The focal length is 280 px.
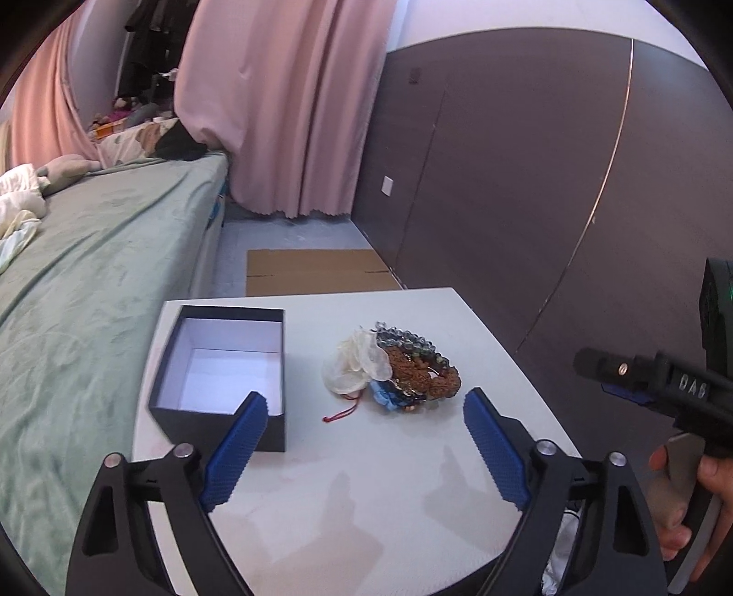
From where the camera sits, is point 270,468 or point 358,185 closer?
point 270,468

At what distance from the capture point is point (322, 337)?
320 mm

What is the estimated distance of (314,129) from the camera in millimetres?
1270

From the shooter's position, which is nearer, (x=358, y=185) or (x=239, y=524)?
(x=239, y=524)

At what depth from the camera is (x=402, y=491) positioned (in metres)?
0.196

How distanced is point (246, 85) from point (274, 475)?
161.1 cm

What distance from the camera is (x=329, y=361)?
11.43 inches

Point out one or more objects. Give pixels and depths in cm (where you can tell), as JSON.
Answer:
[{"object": "white table", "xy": [367, 482], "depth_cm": 19.9}, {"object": "dark wall panel", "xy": [527, 184], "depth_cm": 61.7}, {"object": "red cord", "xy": [341, 413]}, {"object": "green cover", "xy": [92, 275]}, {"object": "open black box", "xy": [220, 376], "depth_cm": 24.3}, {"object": "white pouch", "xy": [355, 367], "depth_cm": 26.7}]

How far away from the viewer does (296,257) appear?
1323 mm

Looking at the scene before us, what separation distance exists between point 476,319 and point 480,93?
0.835 metres

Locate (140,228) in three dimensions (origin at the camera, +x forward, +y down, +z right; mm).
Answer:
(445, -186, -492)

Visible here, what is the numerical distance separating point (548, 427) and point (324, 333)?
0.293m

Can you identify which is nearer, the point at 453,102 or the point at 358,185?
the point at 453,102

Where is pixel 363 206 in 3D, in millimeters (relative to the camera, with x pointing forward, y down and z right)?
(1627, -653, -22)

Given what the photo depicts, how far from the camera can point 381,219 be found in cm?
141.5

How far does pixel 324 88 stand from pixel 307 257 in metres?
0.940

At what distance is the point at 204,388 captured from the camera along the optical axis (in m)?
0.228

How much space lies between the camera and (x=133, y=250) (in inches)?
14.91
